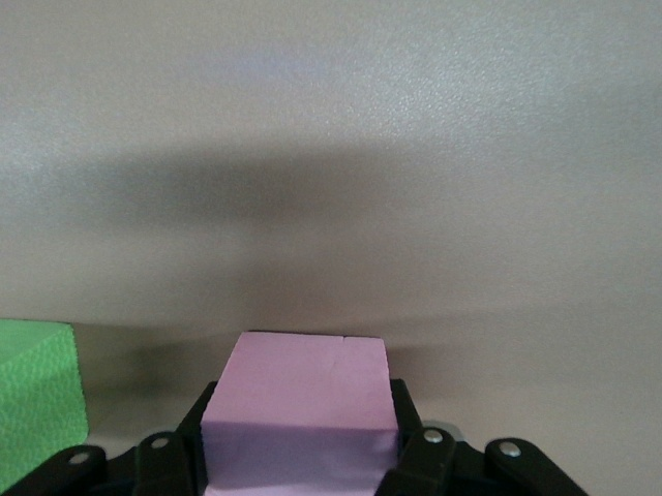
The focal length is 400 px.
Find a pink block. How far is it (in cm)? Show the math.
Pixel: (300, 415)
Opposite edges: (204, 413), (393, 413)
Span in the image = 393 − 204 = 189 px
Real span ≈ 5.9 cm
Distance = focal length × real span / span in the image = 400 × 5.9 / 189 = 12.5 cm
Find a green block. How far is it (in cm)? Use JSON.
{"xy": [42, 403], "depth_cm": 16.5}
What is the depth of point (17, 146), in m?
0.156
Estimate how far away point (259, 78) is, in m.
0.147
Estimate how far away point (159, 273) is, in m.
0.168
